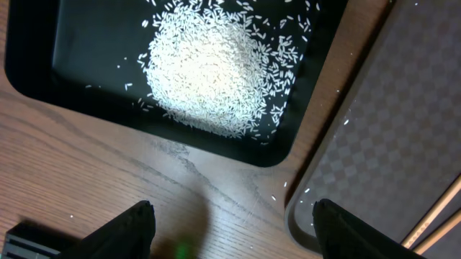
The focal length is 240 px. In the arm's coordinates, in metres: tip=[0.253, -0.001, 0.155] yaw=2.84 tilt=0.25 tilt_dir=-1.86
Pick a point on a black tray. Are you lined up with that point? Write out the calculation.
Black tray: pixel (69, 52)
Spot straight below the gripper: (231, 130)
Gap right in the picture ≈ -0.170 m
Gap up in the picture ≈ 0.080 m
Picture right, in the arm's axes = (cos(yaw), sin(yaw)) = (cos(2.84), sin(2.84)) = (-0.955, 0.297)
Picture up, in the arm's axes = (-sin(yaw), cos(yaw)) = (-0.297, -0.955)
Move = gap right * picture right + gap up * picture up = -0.170 * (-0.955, 0.297) + 0.080 * (-0.297, -0.955) = (0.139, -0.127) m
Goal = tip + move = (0.253, -0.001) + (0.139, -0.127) = (0.392, -0.128) m
Distance to move = sqrt(0.139^2 + (-0.127)^2) = 0.188 m
Lined up (within 0.02 m)? 0.188 >= 0.02, so no
